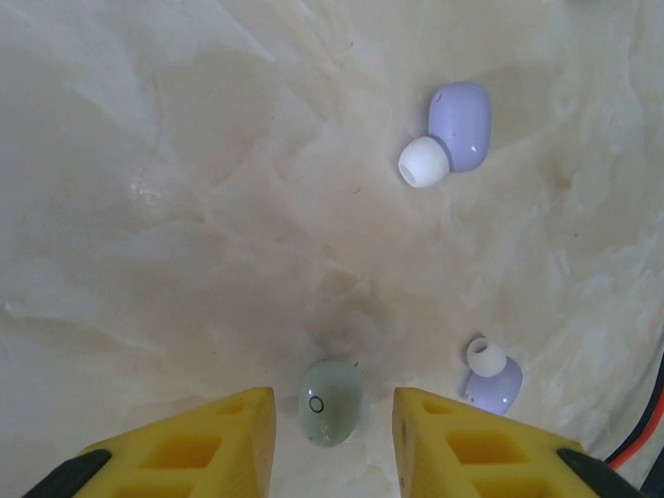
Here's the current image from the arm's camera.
The point at 129,148: less than 20 centimeters from camera? Yes
For this photo, is the point at 271,400 or the point at 20,83 closer to the camera? The point at 20,83
Please report the distance between the lens and the mint green earbud near 331,403. Measure in centimetres. Approx. 9.8 centimeters
